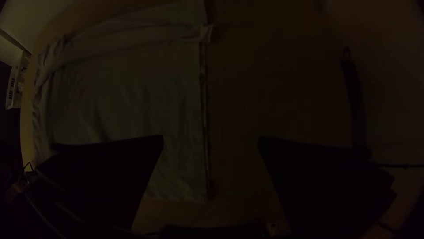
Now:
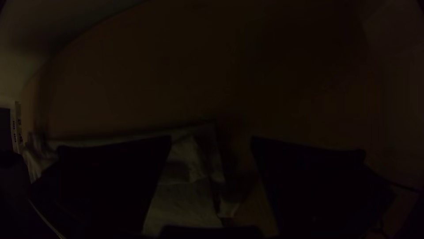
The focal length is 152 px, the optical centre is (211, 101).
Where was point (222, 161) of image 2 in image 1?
[207, 14]
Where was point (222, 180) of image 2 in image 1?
[206, 20]
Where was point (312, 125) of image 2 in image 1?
[258, 7]
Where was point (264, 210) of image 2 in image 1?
[233, 43]
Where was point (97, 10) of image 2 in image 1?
out of view
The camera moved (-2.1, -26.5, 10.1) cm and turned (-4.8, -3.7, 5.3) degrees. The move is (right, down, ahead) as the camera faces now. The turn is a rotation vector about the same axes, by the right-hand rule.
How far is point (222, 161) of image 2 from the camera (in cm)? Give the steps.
Same point in image 1: (207, 14)
Lens distortion: too large to triangulate
Estimated depth ≈ 15.8 cm
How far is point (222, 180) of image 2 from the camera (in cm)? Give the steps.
Same point in image 1: (206, 20)
Lens distortion: too large to triangulate
Estimated depth ≈ 15.1 cm
